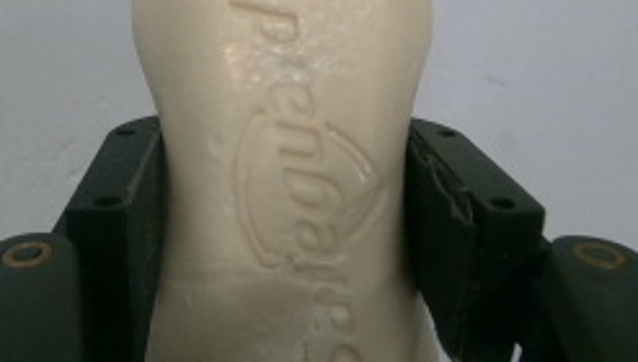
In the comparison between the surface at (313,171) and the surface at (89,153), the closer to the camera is the surface at (313,171).
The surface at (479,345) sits 82 millimetres from the camera.
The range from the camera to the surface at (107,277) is 72 millimetres.
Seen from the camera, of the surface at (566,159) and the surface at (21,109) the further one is the surface at (566,159).
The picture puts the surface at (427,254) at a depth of 91 millimetres.
